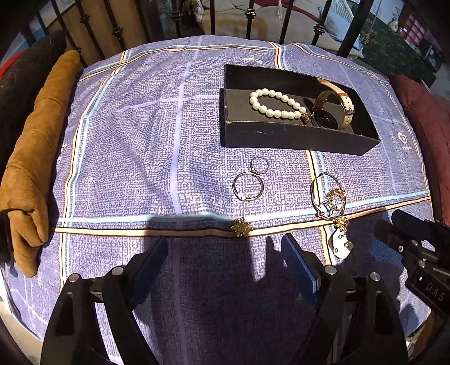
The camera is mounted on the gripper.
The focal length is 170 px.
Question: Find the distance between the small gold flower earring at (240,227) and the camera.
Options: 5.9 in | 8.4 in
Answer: 5.9 in

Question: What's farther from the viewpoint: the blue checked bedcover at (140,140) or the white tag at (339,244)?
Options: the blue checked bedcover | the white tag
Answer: the blue checked bedcover

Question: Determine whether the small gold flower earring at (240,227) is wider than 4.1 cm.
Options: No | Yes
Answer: No

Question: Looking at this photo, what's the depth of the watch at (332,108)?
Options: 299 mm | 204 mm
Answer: 204 mm

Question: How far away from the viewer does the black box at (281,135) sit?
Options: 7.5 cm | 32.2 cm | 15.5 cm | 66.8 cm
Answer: 15.5 cm

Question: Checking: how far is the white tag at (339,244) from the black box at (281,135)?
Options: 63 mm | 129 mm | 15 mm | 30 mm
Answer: 129 mm

